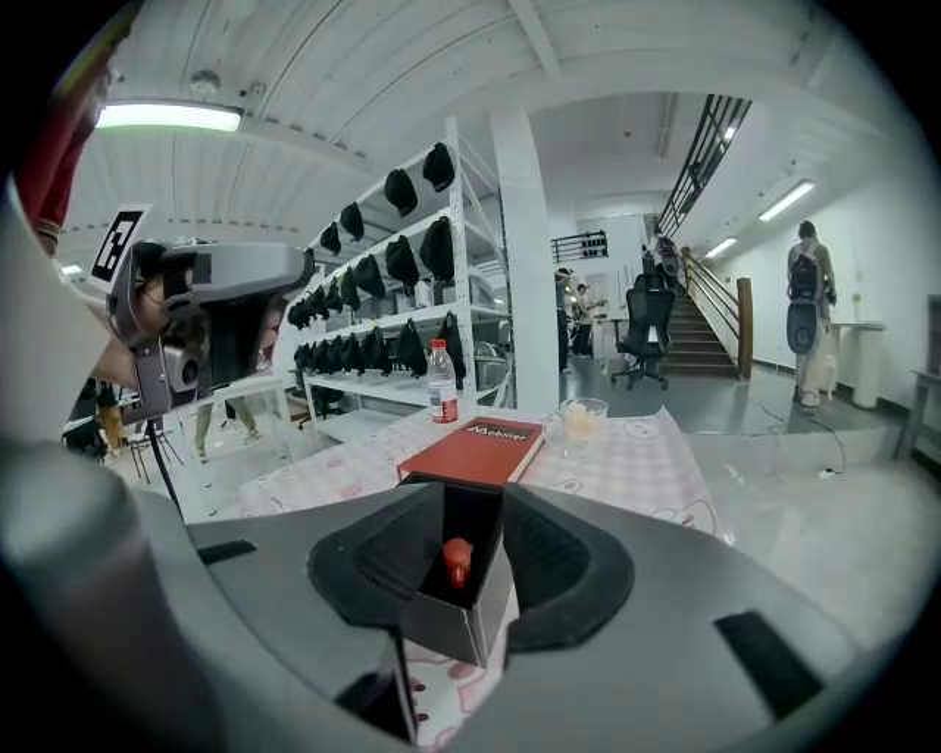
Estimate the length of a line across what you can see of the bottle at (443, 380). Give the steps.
Real span ≈ 19.5 cm
Edges: (443, 338), (443, 422)
Apparent span = 422 - 338 = 84 px
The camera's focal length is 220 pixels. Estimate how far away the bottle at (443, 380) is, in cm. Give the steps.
Distance from the camera = focal length · real span / apparent span = 220 · 19.5 / 84 = 51.1 cm
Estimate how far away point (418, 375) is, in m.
1.09
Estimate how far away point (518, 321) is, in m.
1.27
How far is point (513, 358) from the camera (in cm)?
133.7
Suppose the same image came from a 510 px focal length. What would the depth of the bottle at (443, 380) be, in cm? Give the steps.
Distance from the camera = focal length · real span / apparent span = 510 · 19.5 / 84 = 118.4 cm
